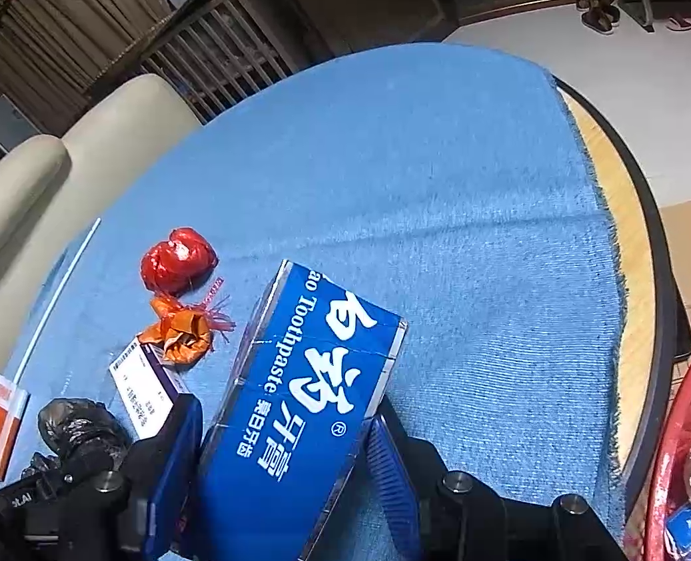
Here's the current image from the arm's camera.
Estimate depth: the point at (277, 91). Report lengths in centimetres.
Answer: 62.4cm.
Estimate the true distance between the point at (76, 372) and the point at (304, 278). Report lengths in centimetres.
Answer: 40.1cm.
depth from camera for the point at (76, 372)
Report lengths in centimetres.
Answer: 37.2cm.
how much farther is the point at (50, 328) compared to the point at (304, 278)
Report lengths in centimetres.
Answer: 39.0cm.
